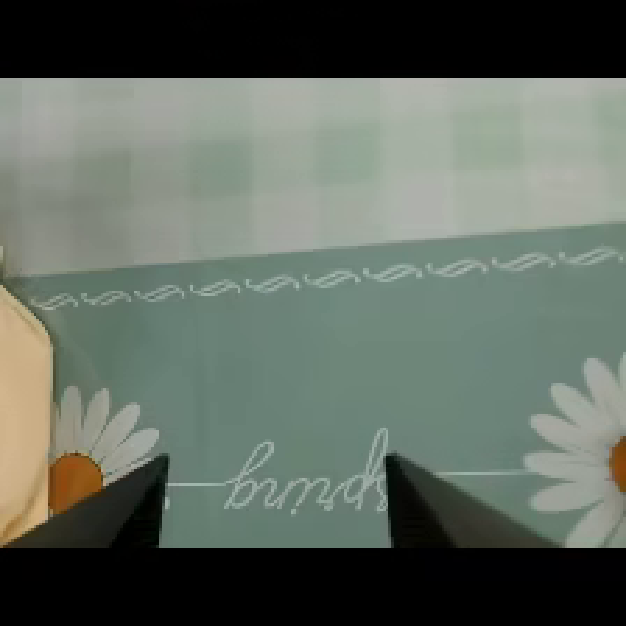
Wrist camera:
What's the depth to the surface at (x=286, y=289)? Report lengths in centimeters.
38.1cm.
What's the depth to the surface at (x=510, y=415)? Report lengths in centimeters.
34.2cm.
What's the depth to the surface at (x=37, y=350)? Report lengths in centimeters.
39.0cm.
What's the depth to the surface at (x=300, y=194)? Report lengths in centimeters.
38.8cm.
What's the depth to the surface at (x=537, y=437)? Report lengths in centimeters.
33.7cm.
